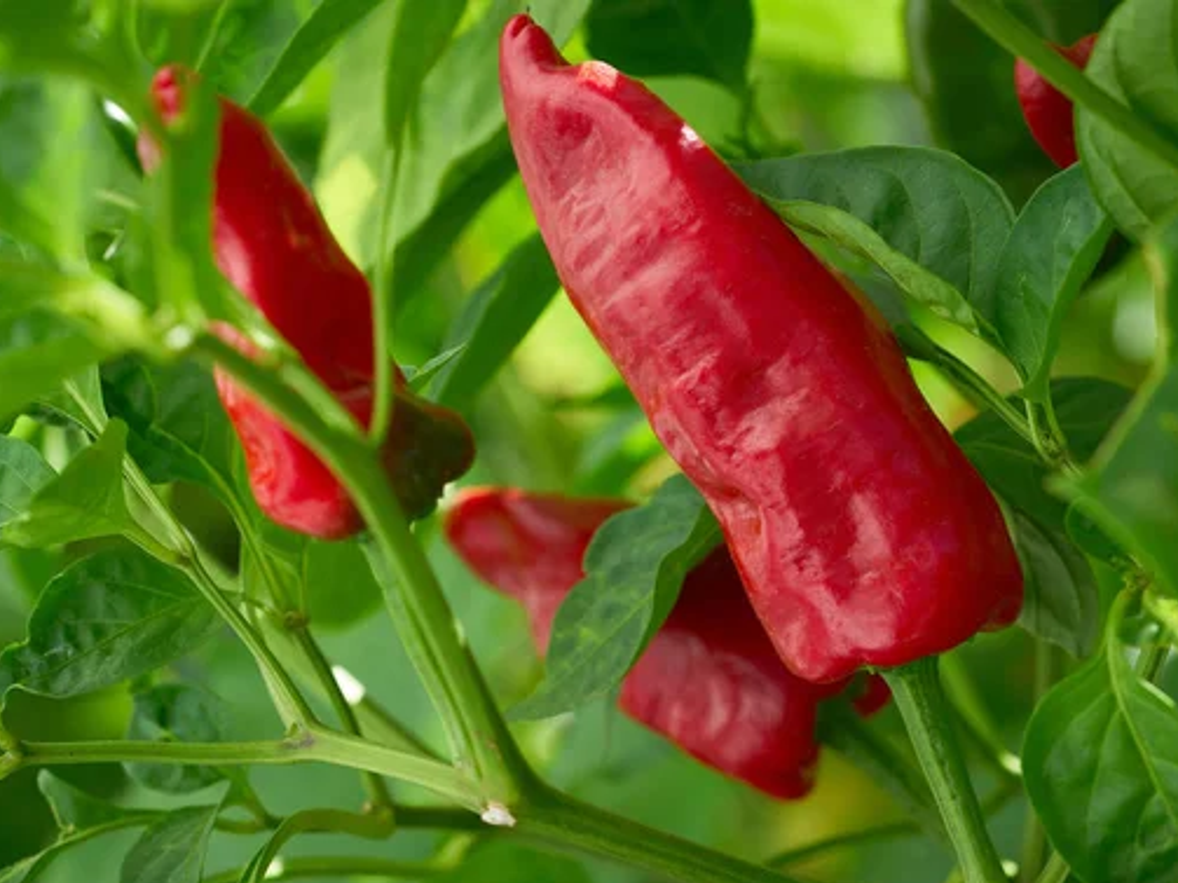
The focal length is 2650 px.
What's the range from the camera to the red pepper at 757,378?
422 millimetres.

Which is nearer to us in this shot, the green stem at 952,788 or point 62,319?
Point 62,319.

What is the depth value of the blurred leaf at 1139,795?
397 millimetres.

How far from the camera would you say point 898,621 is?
418 millimetres.

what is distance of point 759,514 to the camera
430 millimetres.

